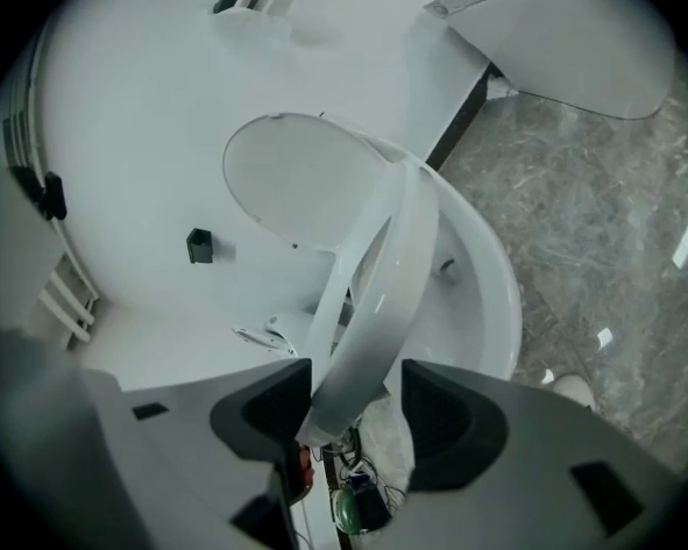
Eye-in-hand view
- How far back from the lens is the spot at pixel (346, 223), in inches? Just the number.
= 19.4
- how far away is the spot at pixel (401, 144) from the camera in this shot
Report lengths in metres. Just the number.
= 0.660
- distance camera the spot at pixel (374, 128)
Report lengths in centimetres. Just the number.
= 60.3
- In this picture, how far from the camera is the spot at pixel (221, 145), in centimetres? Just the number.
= 55.4
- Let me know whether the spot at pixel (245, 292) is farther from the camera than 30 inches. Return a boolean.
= true
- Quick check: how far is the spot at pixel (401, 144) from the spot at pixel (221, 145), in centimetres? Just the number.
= 77.6
